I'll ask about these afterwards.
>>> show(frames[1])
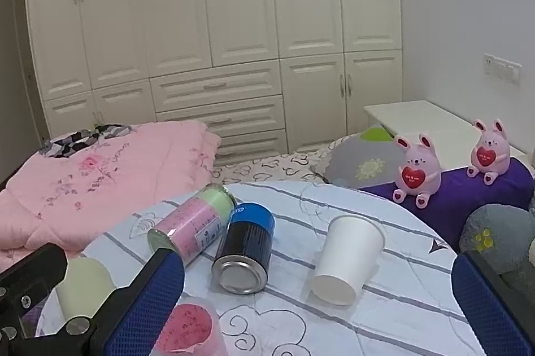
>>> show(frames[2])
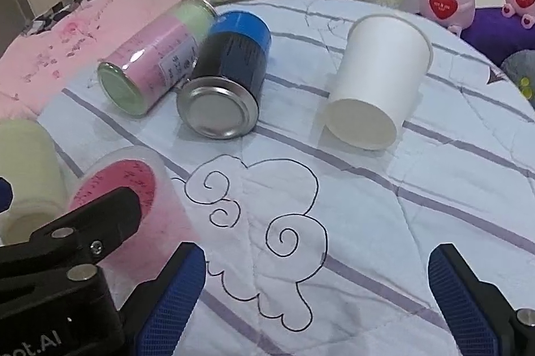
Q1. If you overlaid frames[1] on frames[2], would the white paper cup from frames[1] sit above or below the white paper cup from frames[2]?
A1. below

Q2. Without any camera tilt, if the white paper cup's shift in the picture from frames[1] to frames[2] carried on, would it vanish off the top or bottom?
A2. top

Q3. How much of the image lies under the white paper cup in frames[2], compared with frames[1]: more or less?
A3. more

